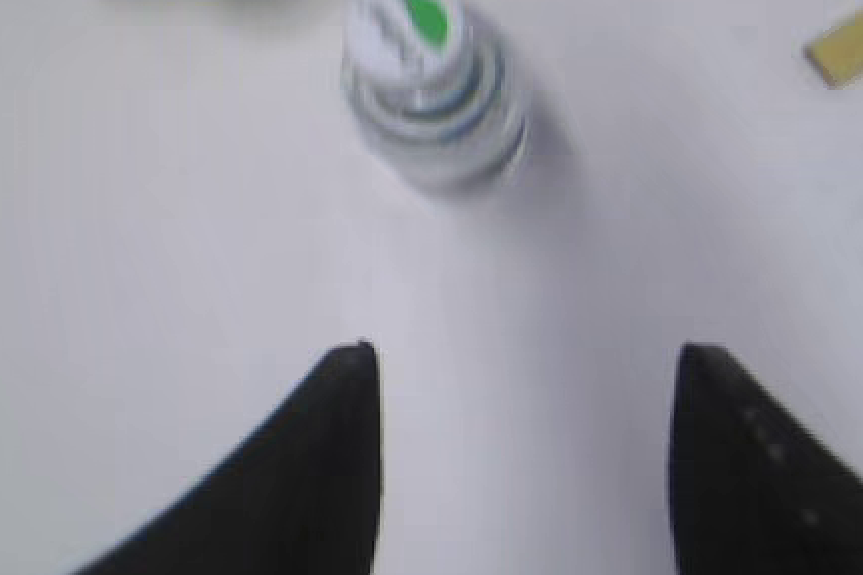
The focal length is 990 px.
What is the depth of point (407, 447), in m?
0.392
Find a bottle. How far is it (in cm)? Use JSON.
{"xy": [431, 85], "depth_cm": 24.3}
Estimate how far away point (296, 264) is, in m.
0.404
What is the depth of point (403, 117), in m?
0.260
